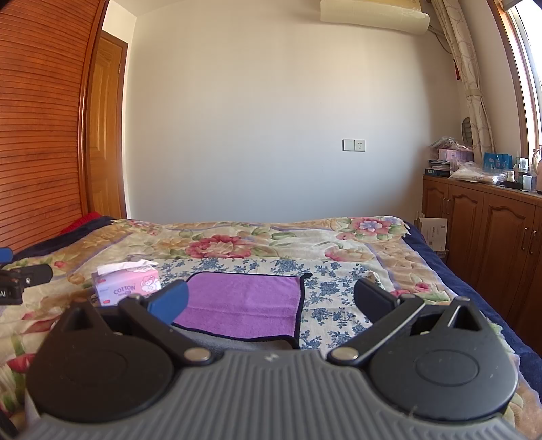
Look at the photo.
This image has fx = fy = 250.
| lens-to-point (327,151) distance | 171.8 centimetres |
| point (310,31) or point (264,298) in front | point (264,298) |
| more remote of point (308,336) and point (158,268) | point (158,268) |
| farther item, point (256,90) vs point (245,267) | point (256,90) |
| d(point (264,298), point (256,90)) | 162.0 centimetres |
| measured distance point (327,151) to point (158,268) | 143.1 centimetres |
